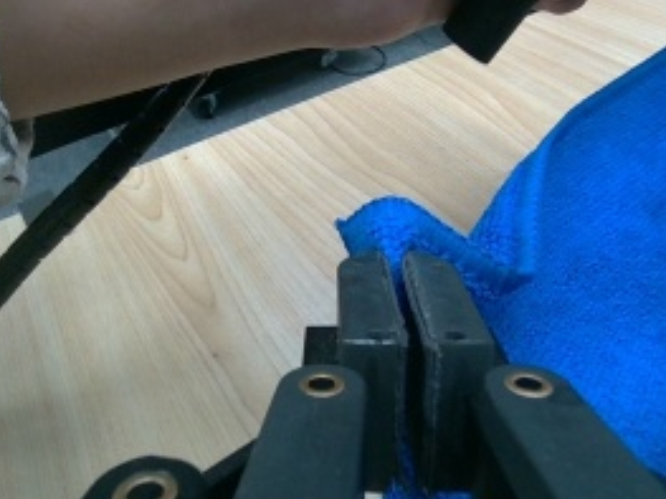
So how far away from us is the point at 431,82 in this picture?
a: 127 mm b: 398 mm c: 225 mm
b
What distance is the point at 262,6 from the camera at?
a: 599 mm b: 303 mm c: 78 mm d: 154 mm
d
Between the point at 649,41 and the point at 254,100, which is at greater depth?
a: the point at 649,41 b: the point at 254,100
b
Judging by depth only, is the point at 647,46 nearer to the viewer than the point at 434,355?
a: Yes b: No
b
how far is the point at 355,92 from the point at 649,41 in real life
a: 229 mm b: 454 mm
a
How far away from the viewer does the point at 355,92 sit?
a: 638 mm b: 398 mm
b
